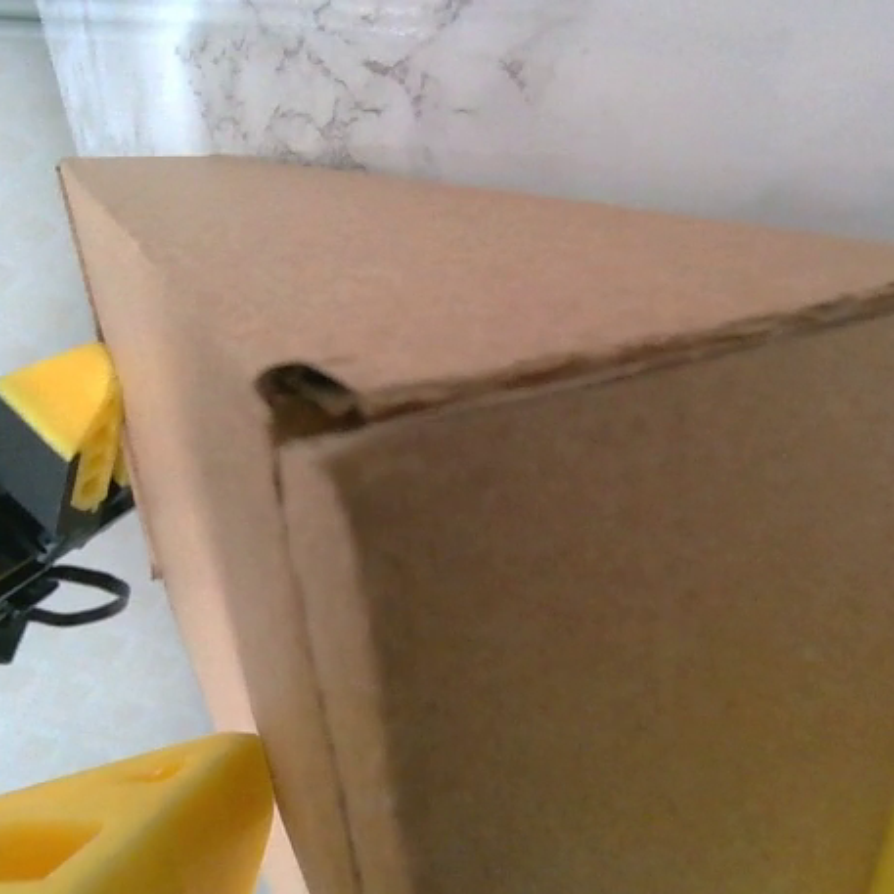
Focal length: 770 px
**For a student exercise: find the displacement, in the gripper frame, from the fingertips to the cardboard at pixel (558,513). Reply in plain English.**
Roughly 1mm to the right, 51mm up and 30mm back.

